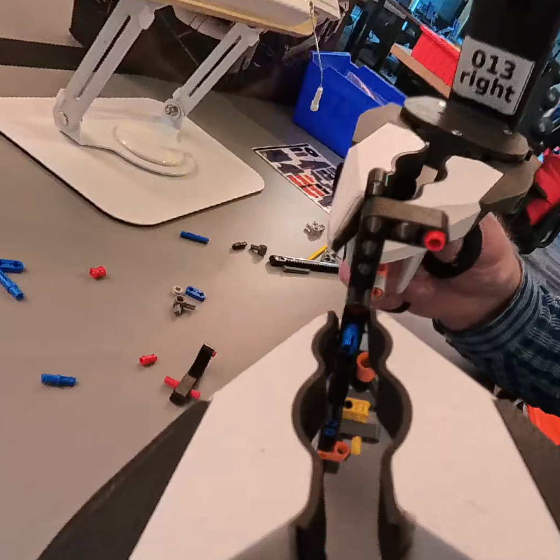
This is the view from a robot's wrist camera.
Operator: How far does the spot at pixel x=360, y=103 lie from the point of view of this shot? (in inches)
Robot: 28.6 in.
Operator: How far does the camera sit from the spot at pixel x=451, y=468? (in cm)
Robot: 6.9 cm.
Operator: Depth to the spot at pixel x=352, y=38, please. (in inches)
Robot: 172.8 in.
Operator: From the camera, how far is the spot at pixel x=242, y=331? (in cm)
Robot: 35.5 cm.
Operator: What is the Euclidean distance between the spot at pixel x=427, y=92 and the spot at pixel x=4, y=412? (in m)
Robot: 2.019 m.
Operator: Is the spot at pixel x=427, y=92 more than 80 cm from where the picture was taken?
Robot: Yes.
